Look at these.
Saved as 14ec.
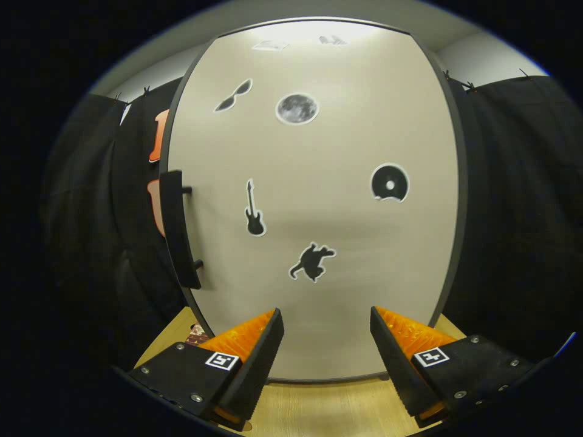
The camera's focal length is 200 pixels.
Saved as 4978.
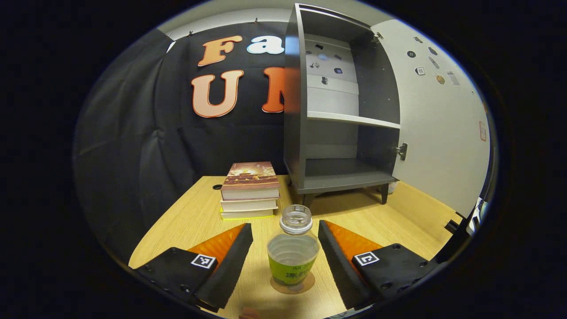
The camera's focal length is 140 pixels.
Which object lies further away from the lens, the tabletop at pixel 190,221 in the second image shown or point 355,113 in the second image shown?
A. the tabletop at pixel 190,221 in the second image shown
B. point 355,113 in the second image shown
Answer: B
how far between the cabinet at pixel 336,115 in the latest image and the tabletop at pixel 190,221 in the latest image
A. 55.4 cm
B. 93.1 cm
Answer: A
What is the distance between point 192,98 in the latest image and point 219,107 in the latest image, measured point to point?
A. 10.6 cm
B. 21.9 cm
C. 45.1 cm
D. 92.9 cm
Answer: B
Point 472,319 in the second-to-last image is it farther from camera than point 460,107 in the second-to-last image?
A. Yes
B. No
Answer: B
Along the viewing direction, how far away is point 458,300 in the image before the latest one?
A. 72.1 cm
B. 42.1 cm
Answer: A
